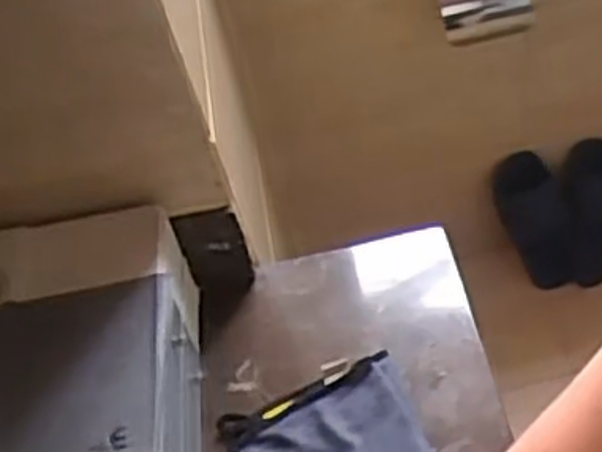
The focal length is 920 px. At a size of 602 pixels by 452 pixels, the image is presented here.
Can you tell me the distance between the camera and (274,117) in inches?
58.52

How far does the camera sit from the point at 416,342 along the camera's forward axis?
2.921 ft

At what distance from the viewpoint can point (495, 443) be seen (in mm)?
810

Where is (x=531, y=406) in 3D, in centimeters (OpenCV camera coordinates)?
(41.5, 32.4, 162.4)

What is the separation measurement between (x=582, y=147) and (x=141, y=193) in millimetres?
1044

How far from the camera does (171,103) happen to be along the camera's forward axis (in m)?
0.798

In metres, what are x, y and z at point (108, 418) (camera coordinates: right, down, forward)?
(-0.142, 0.144, 0.740)

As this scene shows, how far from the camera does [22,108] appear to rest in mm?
771

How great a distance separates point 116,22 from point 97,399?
290 mm

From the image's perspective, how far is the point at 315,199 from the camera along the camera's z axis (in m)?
1.643

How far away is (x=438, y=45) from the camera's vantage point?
1.423 meters

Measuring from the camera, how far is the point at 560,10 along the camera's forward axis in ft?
4.683

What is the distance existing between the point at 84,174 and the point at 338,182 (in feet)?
2.746

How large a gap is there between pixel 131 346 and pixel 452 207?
1.075 meters

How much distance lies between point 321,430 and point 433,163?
896 millimetres

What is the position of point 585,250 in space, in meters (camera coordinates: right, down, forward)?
(0.551, 0.049, 1.723)

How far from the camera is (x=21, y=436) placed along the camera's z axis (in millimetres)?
746

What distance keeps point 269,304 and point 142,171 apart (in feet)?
0.641
